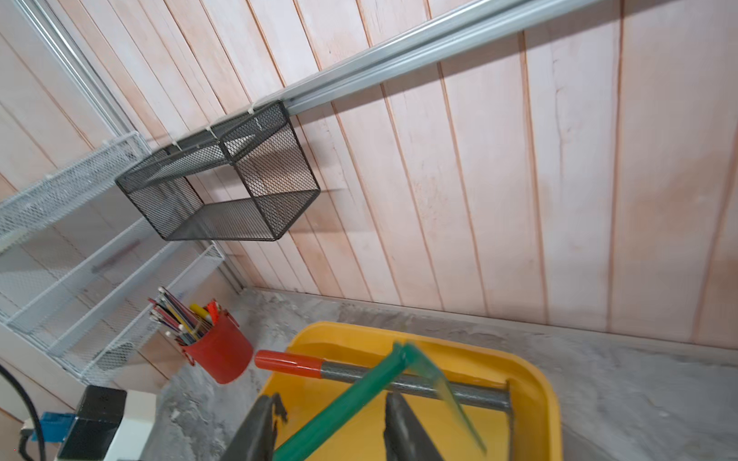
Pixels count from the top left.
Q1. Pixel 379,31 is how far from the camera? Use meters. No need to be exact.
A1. 0.34

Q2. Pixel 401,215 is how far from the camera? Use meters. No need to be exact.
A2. 0.49

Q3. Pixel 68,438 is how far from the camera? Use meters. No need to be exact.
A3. 0.18

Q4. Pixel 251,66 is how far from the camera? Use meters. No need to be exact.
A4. 0.43

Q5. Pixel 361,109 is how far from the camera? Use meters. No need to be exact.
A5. 0.42

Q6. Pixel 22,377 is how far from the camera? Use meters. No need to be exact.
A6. 0.46

